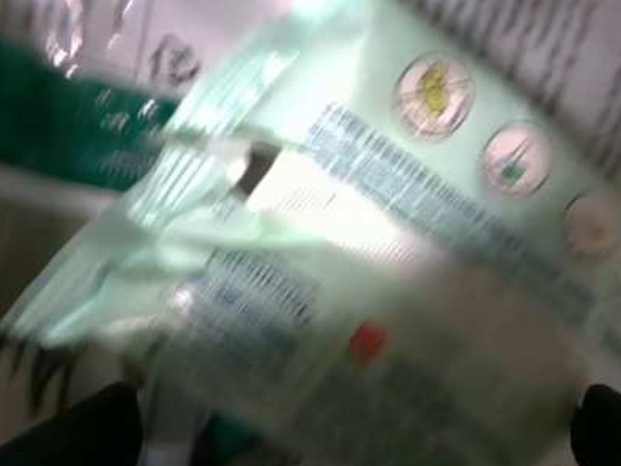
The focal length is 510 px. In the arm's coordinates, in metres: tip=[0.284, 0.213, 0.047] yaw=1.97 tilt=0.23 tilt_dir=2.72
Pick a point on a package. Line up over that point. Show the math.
Package: at (369, 268)
Where the gripper would land: (349, 412)
Error right in the picture ≈ 0.004 m
Error up in the picture ≈ 0.028 m
Picture right, in the arm's axes = (cos(yaw), sin(yaw)) = (cos(1.97), sin(1.97)) = (-0.389, 0.921)
Picture up, in the arm's axes = (-sin(yaw), cos(yaw)) = (-0.921, -0.389)
Move = error right × picture right + error up × picture up = 0.004 × (-0.389, 0.921) + 0.028 × (-0.921, -0.389) = (-0.027, -0.007) m
Target = tip + move = (0.284, 0.213) + (-0.027, -0.007) = (0.257, 0.206) m
Length of the move = √((-0.027)² + (-0.007)²) = 0.028 m
Lined up before moving (within 0.02 m)? 0.028 ≥ 0.02, so no
